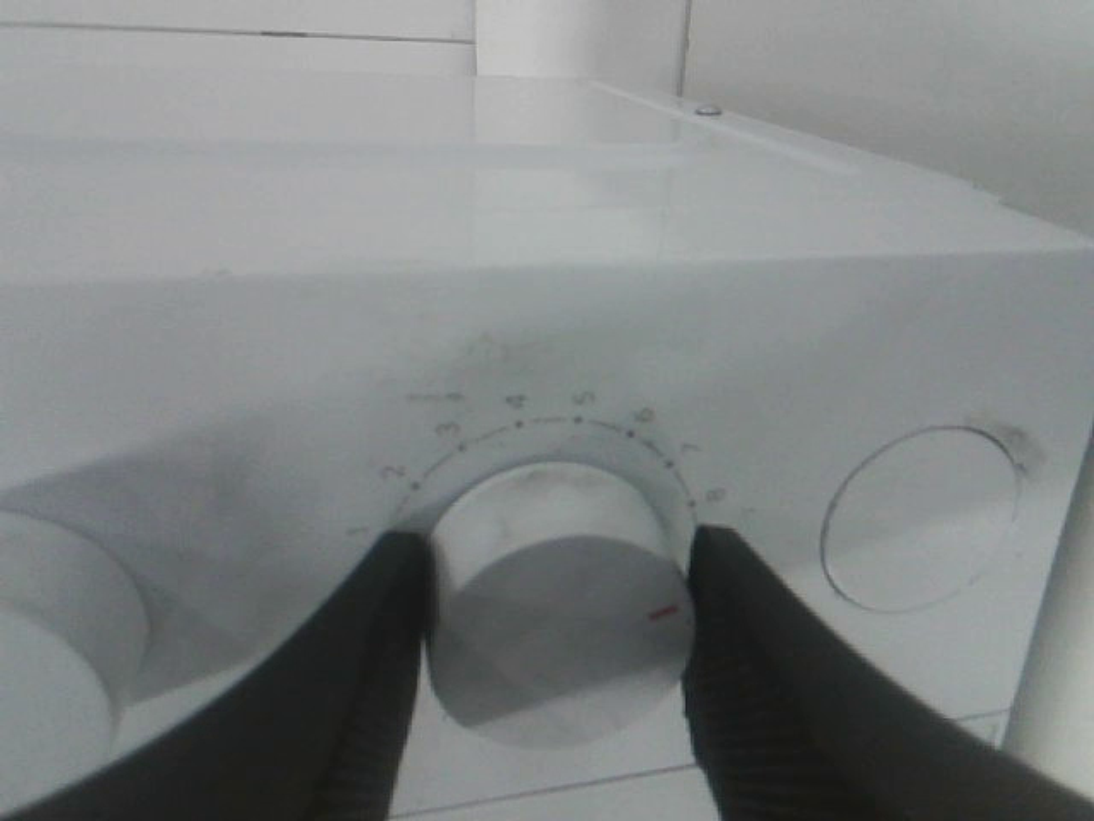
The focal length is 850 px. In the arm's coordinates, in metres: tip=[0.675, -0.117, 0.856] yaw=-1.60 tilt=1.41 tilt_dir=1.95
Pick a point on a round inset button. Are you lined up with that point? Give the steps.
Round inset button: pixel (923, 522)
Going straight down, the gripper lands at: (548, 598)
Gap right in the image ≈ -0.010 m, ignoring height (the point only appears right of the landing spot because of the viewpoint)
Gap up in the image ≈ -0.010 m, ignoring height (the point only appears above the landing spot because of the viewpoint)
Image right, in the arm's axes = (cos(yaw), sin(yaw)) = (cos(-1.60), sin(-1.60)) = (-0.029, -1.000)
Image up, in the arm's axes = (-sin(yaw), cos(yaw)) = (1.000, -0.029)
Move = gap right · image right + gap up · image up = -0.010 · (-0.029, -1.000) + (-0.010) · (1.000, -0.029) = (-0.010, 0.010) m
New position = tip + move = (0.675, -0.117) + (-0.010, 0.010) = (0.665, -0.107) m
Distance to move = √((-0.010)² + 0.010²) = 0.014 m
Lined up (within 0.02 m)? 0.014 < 0.02, so yes
